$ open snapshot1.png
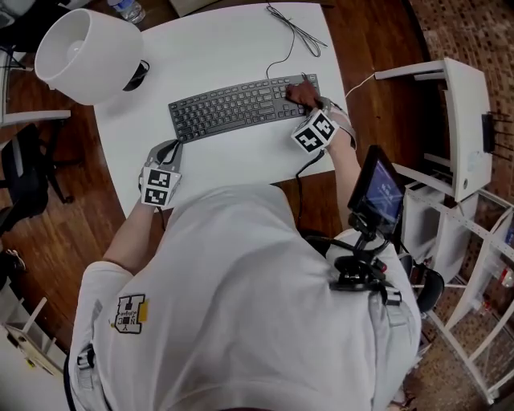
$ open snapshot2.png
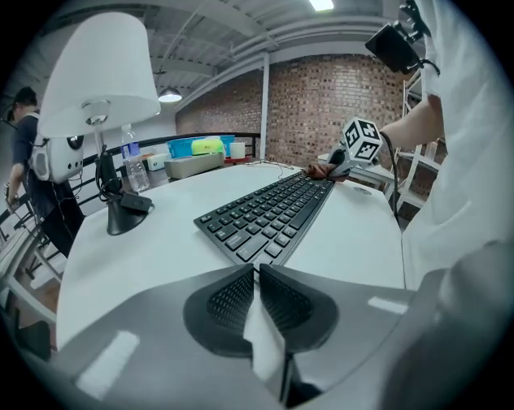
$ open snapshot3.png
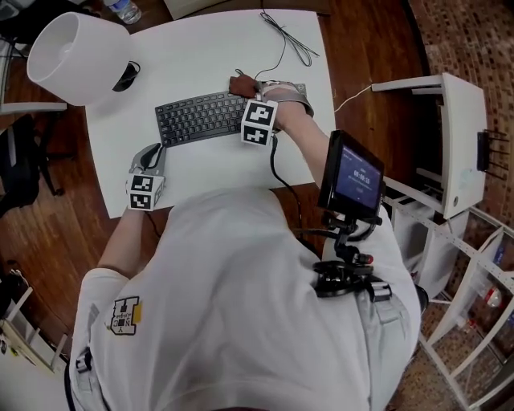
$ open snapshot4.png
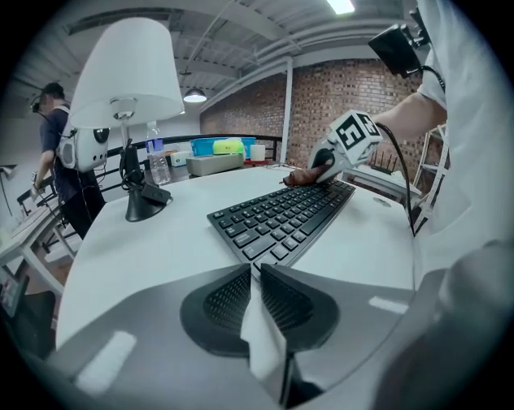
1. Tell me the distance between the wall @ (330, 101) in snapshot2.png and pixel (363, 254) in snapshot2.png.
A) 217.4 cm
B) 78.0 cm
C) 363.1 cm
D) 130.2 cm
A
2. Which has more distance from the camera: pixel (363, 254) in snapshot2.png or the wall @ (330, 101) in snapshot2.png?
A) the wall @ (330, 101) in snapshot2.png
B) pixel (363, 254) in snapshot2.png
A
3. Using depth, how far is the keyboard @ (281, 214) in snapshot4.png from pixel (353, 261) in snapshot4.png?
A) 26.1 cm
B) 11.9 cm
B
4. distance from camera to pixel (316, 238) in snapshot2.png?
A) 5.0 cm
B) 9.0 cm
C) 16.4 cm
C
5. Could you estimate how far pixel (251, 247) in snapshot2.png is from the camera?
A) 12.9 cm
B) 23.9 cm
A
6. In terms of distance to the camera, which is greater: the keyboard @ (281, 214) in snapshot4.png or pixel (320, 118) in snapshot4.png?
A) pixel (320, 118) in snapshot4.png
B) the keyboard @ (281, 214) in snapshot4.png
A
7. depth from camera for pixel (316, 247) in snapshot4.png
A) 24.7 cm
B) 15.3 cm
B
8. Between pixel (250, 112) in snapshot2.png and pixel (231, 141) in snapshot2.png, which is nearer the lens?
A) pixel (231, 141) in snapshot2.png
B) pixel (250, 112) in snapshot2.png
A
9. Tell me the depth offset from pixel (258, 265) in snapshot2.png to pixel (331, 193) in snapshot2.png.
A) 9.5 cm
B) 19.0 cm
B
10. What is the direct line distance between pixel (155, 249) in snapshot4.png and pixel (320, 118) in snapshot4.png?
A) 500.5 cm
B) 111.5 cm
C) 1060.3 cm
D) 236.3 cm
D
